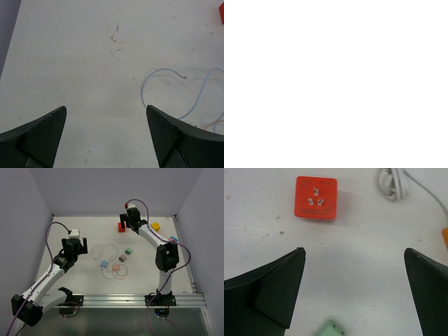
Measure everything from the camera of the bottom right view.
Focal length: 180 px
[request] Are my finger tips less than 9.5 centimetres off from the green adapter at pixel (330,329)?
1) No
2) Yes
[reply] 1
